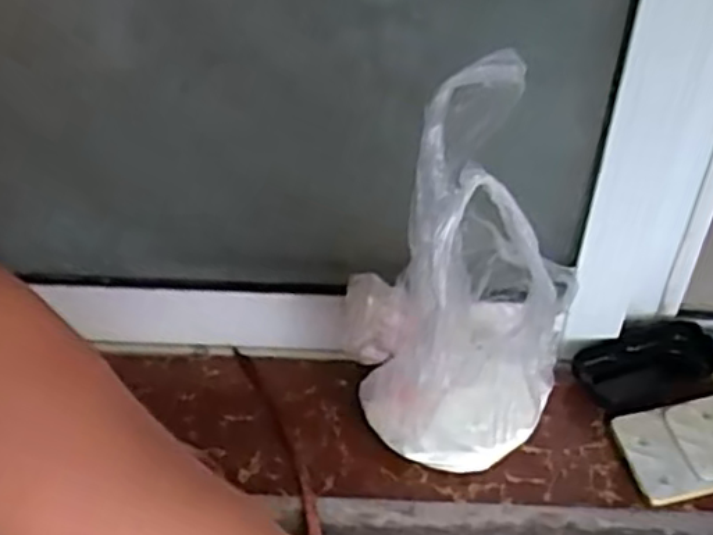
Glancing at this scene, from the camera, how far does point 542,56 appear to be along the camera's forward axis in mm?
538

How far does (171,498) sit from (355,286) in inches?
13.35

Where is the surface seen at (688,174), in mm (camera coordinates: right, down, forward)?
(219, -61, 565)

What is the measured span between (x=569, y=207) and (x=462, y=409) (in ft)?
0.509

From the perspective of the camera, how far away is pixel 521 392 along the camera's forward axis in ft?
1.851

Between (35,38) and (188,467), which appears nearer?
(188,467)

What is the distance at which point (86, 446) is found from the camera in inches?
11.27

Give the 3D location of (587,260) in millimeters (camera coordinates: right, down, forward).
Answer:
(162, -4, 601)

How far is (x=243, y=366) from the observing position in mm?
676

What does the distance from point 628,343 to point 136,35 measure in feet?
1.354

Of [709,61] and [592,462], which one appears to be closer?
[709,61]

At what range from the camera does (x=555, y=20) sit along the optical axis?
0.525 metres

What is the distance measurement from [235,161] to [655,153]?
269mm

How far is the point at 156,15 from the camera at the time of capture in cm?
51.8

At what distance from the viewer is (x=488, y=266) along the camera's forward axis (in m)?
0.594

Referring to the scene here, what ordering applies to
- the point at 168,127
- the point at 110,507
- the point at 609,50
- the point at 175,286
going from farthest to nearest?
the point at 175,286
the point at 168,127
the point at 609,50
the point at 110,507

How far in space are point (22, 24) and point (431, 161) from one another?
0.253 metres

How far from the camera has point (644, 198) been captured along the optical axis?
573 mm

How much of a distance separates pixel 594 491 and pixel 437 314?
0.207 meters

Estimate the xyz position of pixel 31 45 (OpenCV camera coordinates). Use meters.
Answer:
(-0.189, -0.128, 0.531)

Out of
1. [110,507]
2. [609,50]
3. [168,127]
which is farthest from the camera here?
[168,127]

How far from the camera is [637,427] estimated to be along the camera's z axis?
606 millimetres

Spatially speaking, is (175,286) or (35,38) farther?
(175,286)
